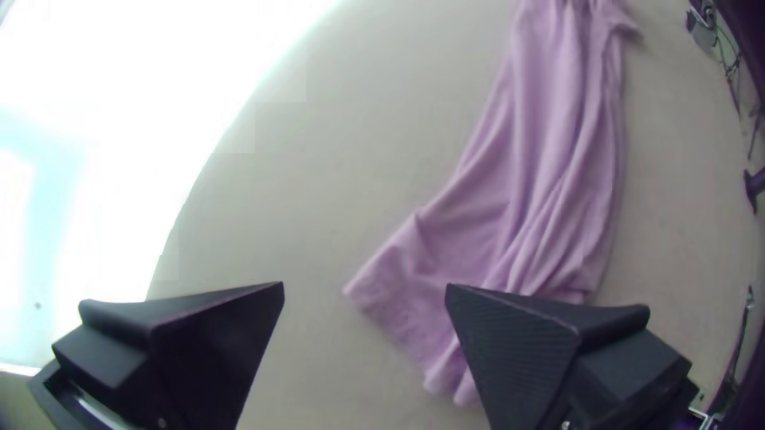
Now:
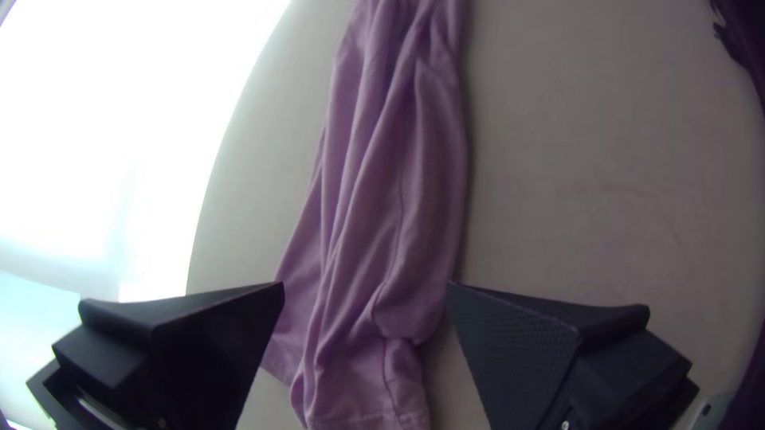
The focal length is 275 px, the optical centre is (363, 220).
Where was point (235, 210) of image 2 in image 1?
[328, 108]
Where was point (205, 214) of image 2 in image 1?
[258, 102]
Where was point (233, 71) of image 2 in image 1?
out of view
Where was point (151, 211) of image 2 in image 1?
[170, 80]
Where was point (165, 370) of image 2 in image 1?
on the gripper
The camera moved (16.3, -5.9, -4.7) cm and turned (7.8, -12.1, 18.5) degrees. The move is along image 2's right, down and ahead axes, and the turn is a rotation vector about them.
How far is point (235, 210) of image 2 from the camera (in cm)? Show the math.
Match in image 1: (328, 108)
Lens distortion: too large to triangulate
Depth by eye ≈ 33.9 cm
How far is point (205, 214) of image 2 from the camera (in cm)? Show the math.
Match in image 1: (258, 102)
Lens distortion: too large to triangulate
Depth by eye ≈ 40.8 cm
